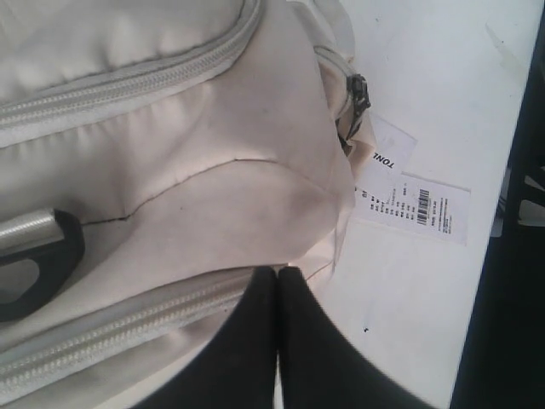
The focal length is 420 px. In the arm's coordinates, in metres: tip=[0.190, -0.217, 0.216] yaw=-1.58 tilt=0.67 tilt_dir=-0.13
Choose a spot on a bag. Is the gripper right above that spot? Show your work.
Bag: at (214, 196)
Spot straight below the gripper: (247, 310)
Offset right in the image ≈ -0.019 m
Offset up in the image ≈ 0.031 m
Image right, in the arm's axes = (cos(yaw), sin(yaw)) = (cos(-1.58), sin(-1.58)) = (-0.009, -1.000)
Image up, in the arm's axes = (-sin(yaw), cos(yaw)) = (1.000, -0.009)
Move = offset right × image right + offset up × image up = -0.019 × (-0.009, -1.000) + 0.031 × (1.000, -0.009) = (0.031, 0.019) m
New position = tip + move = (0.190, -0.217) + (0.031, 0.019) = (0.221, -0.198) m
Length of the move = √(0.031² + 0.019²) = 0.036 m
Lined up (within 0.02 m)? 0.036 ≥ 0.02, so no
